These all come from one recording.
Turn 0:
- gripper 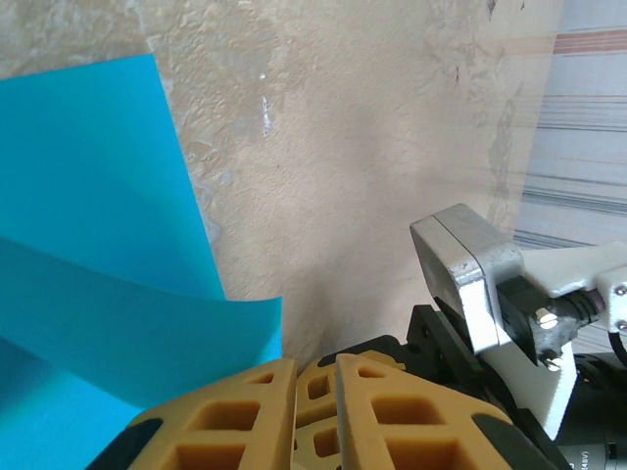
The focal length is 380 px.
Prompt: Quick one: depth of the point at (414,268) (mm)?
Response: 269 mm

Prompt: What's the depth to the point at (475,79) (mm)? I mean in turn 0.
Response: 286 mm

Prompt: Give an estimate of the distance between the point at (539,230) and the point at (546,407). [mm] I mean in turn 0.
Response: 539 mm

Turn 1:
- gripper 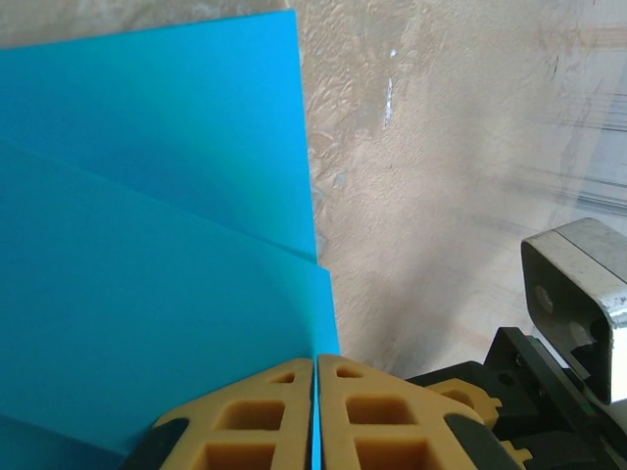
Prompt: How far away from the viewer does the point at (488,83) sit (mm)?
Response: 149 mm

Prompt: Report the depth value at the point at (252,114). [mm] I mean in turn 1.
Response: 66 mm

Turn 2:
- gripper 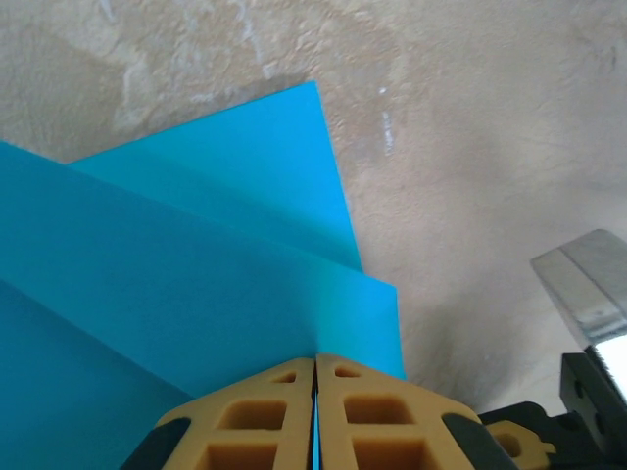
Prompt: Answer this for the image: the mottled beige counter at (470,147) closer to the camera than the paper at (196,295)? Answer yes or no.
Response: no

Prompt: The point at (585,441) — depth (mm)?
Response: 127 mm

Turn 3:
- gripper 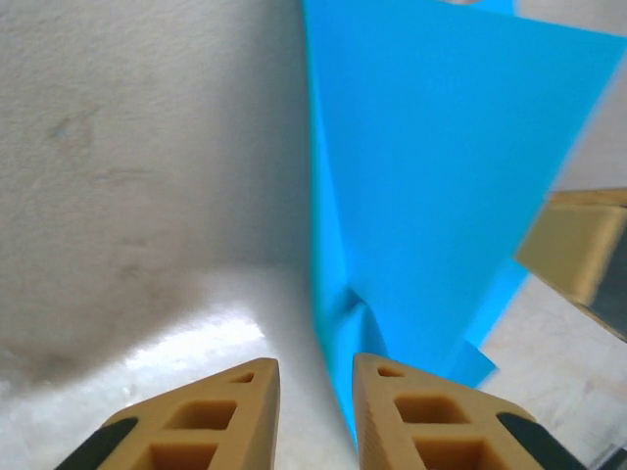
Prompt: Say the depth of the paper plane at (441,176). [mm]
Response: 105 mm

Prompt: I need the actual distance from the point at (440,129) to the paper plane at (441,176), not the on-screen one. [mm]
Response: 13 mm

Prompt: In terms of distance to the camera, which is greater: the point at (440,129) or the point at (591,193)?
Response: the point at (591,193)

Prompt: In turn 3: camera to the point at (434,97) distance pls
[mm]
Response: 98 mm

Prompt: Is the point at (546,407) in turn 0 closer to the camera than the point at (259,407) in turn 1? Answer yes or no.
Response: no

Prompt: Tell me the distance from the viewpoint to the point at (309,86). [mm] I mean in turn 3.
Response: 112 mm

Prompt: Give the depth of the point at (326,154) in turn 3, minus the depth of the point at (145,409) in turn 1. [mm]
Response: 53 mm

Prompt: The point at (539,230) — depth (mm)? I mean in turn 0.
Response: 599 mm

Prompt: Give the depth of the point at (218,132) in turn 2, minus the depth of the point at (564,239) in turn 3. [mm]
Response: -54 mm

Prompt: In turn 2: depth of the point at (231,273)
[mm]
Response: 80 mm

